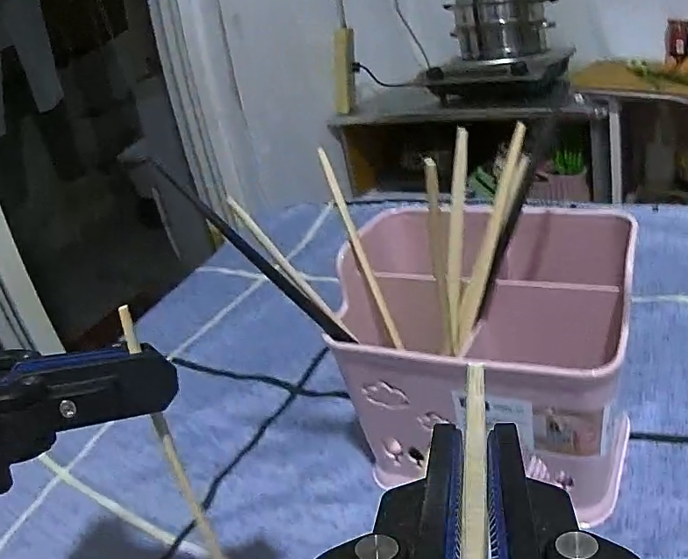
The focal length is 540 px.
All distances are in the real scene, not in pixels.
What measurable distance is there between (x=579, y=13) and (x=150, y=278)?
7.027 feet

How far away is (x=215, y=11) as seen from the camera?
45.08 inches

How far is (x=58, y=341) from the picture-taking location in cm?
103.1

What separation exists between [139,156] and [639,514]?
266.6 centimetres

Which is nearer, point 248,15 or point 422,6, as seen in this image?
point 248,15

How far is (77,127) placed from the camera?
308.4 centimetres

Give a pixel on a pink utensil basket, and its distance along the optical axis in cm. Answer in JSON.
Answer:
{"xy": [543, 331], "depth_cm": 25.2}

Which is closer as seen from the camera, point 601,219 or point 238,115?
point 601,219

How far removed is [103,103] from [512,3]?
2778mm

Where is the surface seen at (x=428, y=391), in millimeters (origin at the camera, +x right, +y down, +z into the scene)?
(39, 53, 250)

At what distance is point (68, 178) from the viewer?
312.5 cm

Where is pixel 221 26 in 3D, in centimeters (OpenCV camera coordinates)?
(-31.4, -58.6, 115.7)

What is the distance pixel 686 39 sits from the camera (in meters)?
1.147

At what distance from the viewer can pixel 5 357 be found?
15.9 centimetres

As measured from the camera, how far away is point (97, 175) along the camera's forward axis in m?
3.267

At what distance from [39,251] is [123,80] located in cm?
114.0

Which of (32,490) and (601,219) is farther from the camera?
(32,490)

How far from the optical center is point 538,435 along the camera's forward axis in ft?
0.753
